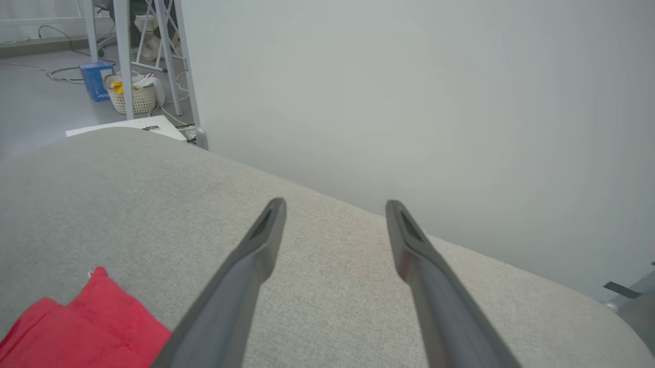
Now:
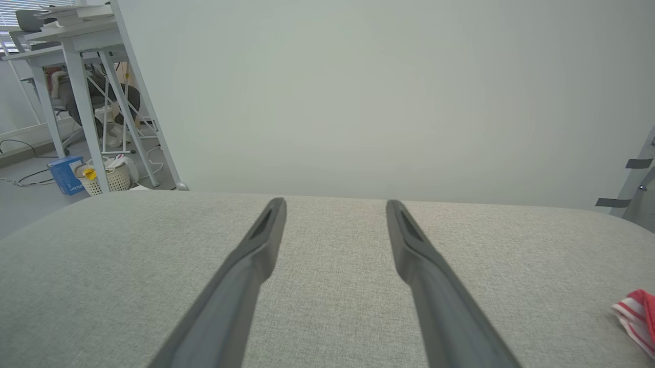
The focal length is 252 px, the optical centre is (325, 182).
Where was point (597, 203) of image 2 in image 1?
[606, 285]
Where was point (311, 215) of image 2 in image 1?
[312, 227]
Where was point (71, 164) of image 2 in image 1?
[102, 71]
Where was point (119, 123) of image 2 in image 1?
[157, 37]
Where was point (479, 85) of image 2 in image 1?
[539, 131]
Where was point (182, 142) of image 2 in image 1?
[209, 89]
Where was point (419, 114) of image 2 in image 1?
[461, 141]
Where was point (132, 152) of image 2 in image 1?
[164, 71]
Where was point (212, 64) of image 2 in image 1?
[255, 16]
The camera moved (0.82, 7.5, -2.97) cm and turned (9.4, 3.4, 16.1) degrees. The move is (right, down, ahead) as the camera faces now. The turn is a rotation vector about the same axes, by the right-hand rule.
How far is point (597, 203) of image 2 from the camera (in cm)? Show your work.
Match in image 1: (606, 285)
Lens distortion: too large to triangulate
Depth by eye ~ 48.2 cm
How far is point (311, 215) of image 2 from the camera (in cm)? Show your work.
Match in image 1: (312, 227)
Lens distortion: small
Without the rotation = (312, 227) rotated by (-9.4, -3.4, -16.1) degrees = (316, 275)
Disparity in y = 275 - 215 = 60 px
Pixels from centre = 275 - 182 = 93 px
Depth = (focal length * move down - pixels from centre * move ahead) / disparity = (252 * 7.5 - 93 * (-2.97)) / 60 = (1890 - (-276.21)) / 60 = 2166.21 / 60 = 36.1 cm
